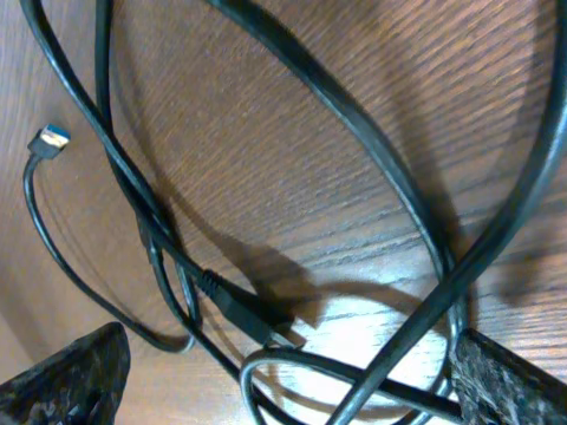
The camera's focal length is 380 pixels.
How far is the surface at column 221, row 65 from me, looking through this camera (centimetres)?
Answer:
12.7
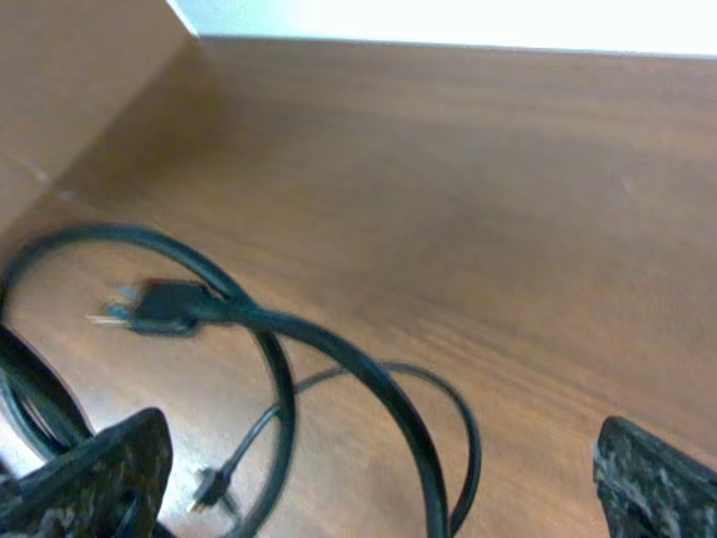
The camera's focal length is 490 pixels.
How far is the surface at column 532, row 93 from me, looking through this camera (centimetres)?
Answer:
56.0
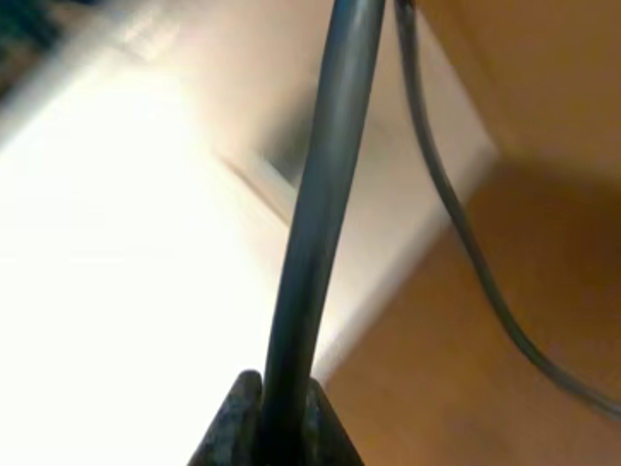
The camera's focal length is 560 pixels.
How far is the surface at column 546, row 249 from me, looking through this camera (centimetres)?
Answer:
56.3
